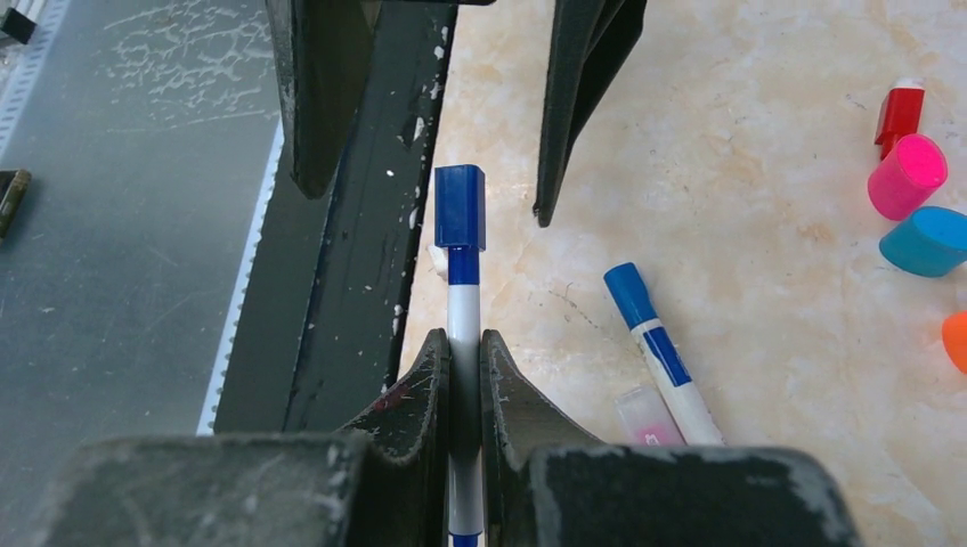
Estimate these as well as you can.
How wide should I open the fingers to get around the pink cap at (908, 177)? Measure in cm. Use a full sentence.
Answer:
The width of the pink cap at (908, 177) is 2.3 cm.
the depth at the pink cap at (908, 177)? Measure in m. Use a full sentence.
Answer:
The pink cap at (908, 177) appears at a camera distance of 0.198 m.
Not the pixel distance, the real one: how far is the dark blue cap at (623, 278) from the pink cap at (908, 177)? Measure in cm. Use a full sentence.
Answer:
The estimated distance from the pink cap at (908, 177) to the dark blue cap at (623, 278) is 12.0 cm.
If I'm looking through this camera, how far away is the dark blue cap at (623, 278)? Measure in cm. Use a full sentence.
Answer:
The dark blue cap at (623, 278) appears at a camera distance of 24.0 cm.
